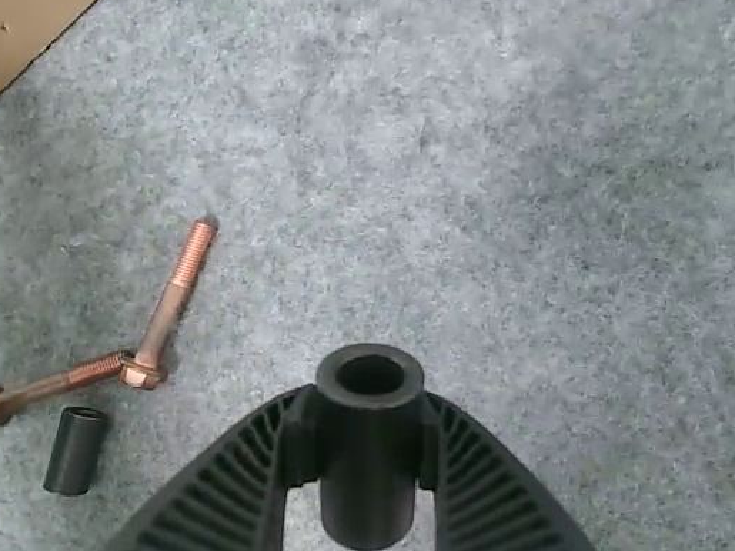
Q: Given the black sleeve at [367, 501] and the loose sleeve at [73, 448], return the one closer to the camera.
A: I'd say the black sleeve.
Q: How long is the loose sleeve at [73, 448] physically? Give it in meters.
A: I'd guess 0.038 meters.
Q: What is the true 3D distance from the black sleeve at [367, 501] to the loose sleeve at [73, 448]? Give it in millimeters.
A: Close to 198 millimeters.
